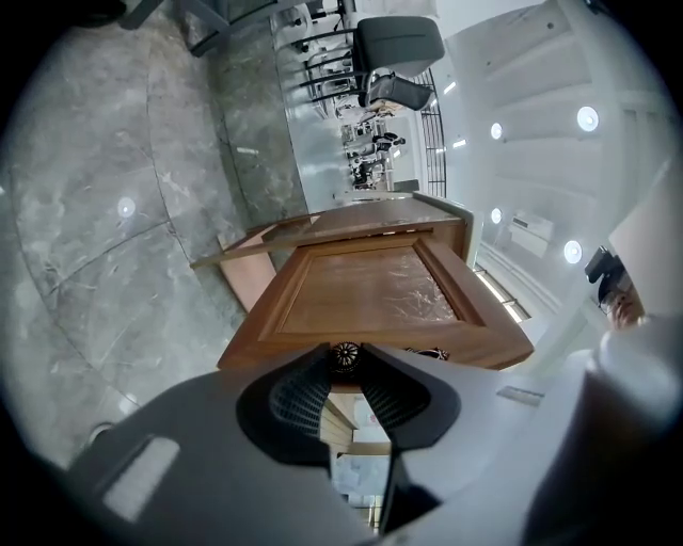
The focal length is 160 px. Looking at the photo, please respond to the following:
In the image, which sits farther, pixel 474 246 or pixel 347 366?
pixel 474 246

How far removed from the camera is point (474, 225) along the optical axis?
25.3 cm

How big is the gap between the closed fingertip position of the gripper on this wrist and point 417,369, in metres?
0.056

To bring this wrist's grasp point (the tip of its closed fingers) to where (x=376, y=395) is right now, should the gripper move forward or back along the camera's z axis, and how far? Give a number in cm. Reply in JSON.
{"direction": "back", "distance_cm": 3.1}

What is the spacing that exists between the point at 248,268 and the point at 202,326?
24.3 centimetres

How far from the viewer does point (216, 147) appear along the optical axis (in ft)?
1.440

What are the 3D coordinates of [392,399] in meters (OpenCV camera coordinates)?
(0.025, 0.066, 0.066)

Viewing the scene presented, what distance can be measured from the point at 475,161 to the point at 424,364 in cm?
744.5

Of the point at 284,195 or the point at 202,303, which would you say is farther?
the point at 284,195

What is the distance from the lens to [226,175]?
1.693ft

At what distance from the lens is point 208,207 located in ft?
1.493

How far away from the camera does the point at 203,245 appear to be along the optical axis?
1.443 ft

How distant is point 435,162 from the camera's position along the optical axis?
4496mm

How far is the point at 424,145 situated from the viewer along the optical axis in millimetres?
4242

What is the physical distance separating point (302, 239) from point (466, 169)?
7.097m

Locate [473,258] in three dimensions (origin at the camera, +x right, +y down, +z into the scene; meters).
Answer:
(0.257, -0.020, 0.269)

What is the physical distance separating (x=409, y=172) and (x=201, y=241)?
20.969ft

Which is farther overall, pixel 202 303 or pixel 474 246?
pixel 202 303

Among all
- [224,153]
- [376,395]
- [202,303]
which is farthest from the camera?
[224,153]

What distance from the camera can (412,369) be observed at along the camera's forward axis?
0.200ft

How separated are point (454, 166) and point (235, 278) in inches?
275.12

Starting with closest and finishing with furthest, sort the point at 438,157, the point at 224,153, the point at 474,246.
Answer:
the point at 474,246, the point at 224,153, the point at 438,157

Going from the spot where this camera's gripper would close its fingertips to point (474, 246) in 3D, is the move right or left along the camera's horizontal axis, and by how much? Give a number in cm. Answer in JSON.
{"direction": "right", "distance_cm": 24.8}

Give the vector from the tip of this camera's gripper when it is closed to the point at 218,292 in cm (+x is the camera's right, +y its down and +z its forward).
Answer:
(-44.3, 3.1, 36.7)

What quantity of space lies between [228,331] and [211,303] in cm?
12.1

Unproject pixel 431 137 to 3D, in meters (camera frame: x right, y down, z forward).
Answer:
(2.940, -4.396, 4.069)

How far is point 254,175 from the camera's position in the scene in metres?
0.593
